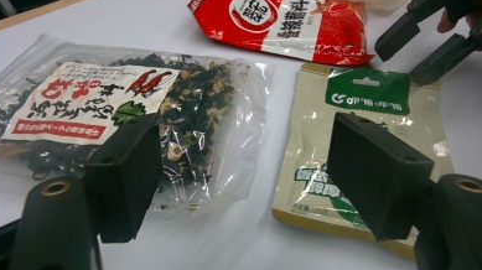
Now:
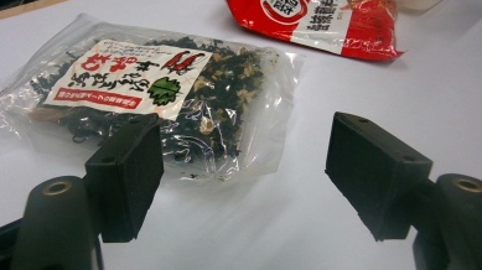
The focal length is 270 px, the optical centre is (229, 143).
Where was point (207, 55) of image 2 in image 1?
[174, 73]
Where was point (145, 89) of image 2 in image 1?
[109, 116]
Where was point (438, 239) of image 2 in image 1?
on the gripper
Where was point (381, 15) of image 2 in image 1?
[350, 18]
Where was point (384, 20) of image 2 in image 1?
[353, 23]
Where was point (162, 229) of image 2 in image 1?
[133, 267]
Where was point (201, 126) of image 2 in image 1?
[169, 153]
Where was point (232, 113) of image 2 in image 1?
[200, 136]
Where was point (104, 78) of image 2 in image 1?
[66, 106]
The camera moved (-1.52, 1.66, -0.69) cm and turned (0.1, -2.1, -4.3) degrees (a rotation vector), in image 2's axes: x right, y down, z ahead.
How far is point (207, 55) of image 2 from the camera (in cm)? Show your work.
In image 1: (174, 73)
Lens distortion: small
Without the rotation = (174, 73) rotated by (-0.1, 2.1, 4.3) degrees = (190, 70)
Parallax in x = 190 - 207 = -17 px
Pixels from centre = 190 - 229 = -39 px
Depth = (focal length * move right - pixels from centre * move ahead) / parallax = (270 * (-1.52) - (-39) * (-0.69)) / (-17) = (-410.4 - 26.91) / (-17) = -437.31 / (-17) = 25.7 cm
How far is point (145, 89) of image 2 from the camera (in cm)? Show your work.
In image 1: (109, 116)
Lens distortion: small
Without the rotation = (109, 116) rotated by (-0.1, 2.1, 4.3) degrees = (123, 108)
Parallax in x = 123 - 145 = -22 px
Pixels from centre = 123 - 229 = -106 px
Depth = (focal length * move right - pixels from centre * move ahead) / parallax = (270 * (-1.52) - (-106) * (-0.69)) / (-22) = (-410.4 - 73.14) / (-22) = -483.54 / (-22) = 22.0 cm
